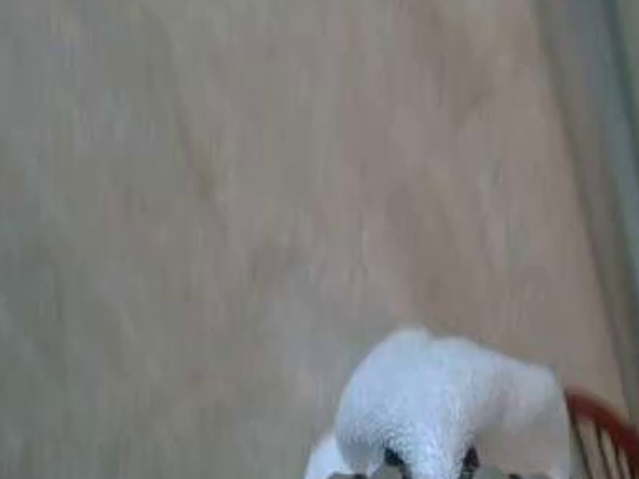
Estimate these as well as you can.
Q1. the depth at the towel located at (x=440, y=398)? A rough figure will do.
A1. Around 8 inches.

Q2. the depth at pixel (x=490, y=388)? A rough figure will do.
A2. Around 8 inches.

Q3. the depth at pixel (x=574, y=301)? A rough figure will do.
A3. Around 18 inches.

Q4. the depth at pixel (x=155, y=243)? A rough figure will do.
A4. Around 14 inches.

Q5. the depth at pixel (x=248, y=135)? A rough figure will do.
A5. Around 14 inches.

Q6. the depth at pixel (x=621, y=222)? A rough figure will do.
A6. Around 17 inches.

